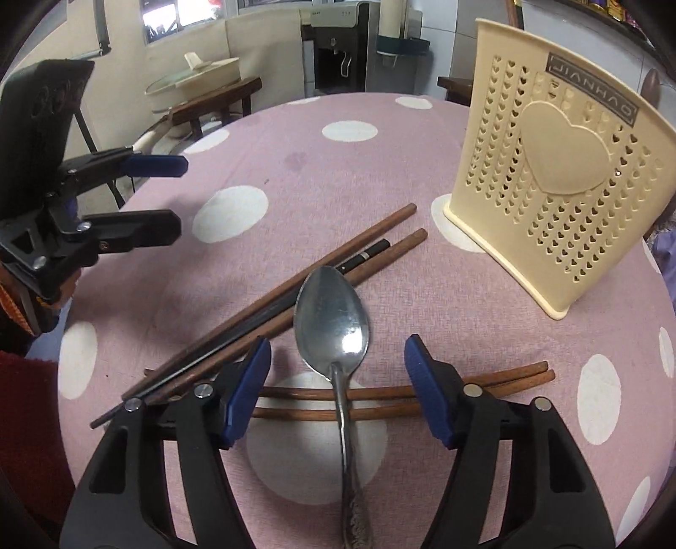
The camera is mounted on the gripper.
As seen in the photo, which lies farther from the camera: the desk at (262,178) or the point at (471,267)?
The desk at (262,178)
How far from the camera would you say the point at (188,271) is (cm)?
16.6cm
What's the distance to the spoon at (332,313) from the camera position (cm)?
12.9cm
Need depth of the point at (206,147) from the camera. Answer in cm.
28.9cm
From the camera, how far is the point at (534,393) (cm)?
10.8cm
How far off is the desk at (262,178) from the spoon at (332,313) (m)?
0.165m
